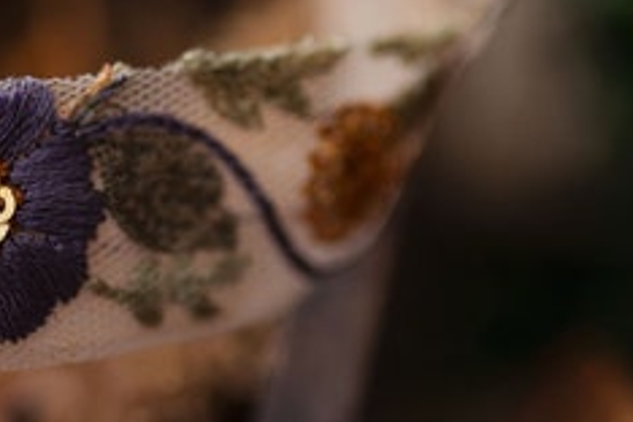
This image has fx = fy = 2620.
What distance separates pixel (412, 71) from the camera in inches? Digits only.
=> 13.2
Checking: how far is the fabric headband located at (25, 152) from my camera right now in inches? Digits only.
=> 11.9
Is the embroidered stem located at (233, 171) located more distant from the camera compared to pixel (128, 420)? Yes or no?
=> no
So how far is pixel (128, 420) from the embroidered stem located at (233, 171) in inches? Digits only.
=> 2.5
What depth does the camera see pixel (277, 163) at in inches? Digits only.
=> 12.8
